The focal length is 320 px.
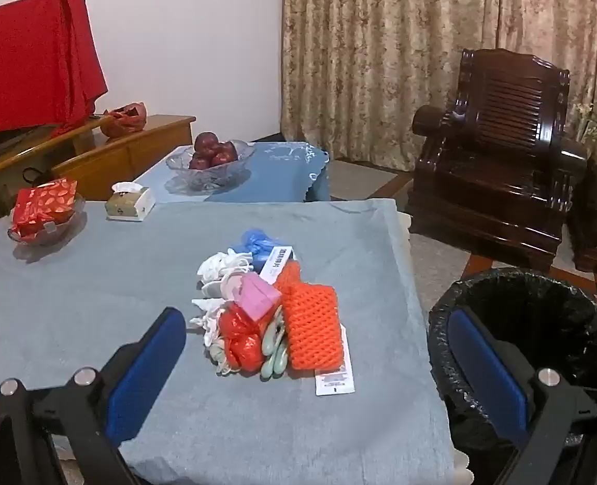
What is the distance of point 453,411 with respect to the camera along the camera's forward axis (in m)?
0.30

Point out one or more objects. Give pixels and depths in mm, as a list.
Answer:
- grey-blue tablecloth (110, 298): 506 mm
- red packet (45, 210): 632 mm
- tissue box (130, 202): 721 mm

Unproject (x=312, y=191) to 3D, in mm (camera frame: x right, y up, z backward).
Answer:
(56, 207, -1296)

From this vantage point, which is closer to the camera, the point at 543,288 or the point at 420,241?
the point at 543,288

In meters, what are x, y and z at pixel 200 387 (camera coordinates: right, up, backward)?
(-0.126, -0.185, -0.363)

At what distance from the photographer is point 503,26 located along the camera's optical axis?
4.289ft

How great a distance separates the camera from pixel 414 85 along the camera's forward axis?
77.35 inches

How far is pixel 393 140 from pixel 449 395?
223.9cm

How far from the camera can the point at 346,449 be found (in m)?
0.29

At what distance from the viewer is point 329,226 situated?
0.66 m

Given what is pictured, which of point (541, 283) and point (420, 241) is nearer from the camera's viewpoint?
point (541, 283)

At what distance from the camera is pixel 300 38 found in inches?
90.16

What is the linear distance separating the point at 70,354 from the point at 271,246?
0.40 meters

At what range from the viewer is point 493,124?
1.53 meters

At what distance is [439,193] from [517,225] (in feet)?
1.34

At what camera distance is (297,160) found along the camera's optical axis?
3.524 ft

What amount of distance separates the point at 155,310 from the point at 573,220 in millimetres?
2101

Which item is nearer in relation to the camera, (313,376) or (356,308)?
(313,376)
